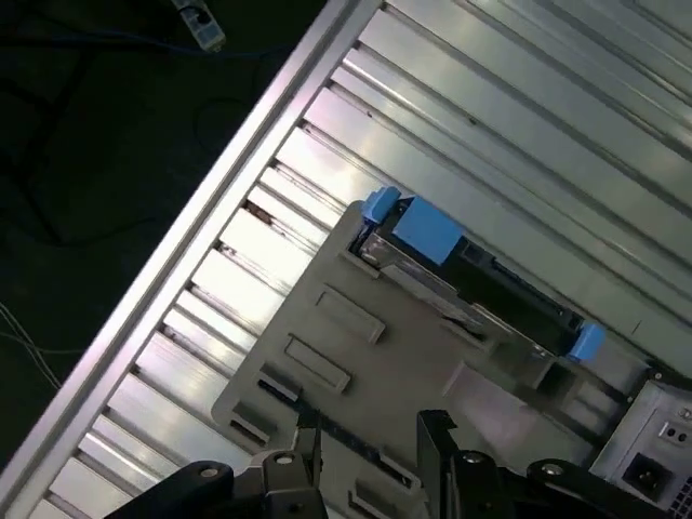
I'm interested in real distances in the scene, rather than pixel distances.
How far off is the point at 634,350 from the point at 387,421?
0.209 metres

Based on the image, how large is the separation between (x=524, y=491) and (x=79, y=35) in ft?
4.702

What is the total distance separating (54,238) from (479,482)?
4.417 ft

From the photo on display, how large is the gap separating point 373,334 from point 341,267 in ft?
0.187

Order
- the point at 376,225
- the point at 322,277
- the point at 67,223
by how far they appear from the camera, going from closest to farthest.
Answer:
1. the point at 376,225
2. the point at 322,277
3. the point at 67,223

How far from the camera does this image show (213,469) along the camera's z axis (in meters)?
0.106

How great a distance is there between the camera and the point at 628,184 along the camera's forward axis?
0.346 meters

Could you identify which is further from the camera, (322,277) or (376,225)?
(322,277)

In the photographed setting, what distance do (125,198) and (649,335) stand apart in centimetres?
120.0

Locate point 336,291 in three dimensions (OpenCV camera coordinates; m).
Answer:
(-0.005, 0.020, 0.324)

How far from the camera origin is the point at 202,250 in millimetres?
343

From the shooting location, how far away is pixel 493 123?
0.348 m

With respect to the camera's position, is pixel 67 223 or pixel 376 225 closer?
pixel 376 225

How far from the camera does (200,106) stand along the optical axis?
3.843 feet

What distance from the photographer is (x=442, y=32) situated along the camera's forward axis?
349 mm

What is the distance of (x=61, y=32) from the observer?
1149 mm

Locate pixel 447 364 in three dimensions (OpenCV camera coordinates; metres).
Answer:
(0.080, 0.078, 0.332)

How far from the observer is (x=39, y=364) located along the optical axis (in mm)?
1159

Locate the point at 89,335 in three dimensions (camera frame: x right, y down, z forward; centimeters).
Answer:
(-69.6, 19.6, 116.5)

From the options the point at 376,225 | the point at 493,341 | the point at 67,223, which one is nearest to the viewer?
the point at 376,225

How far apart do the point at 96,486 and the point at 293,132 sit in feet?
1.052

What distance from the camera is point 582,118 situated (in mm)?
347
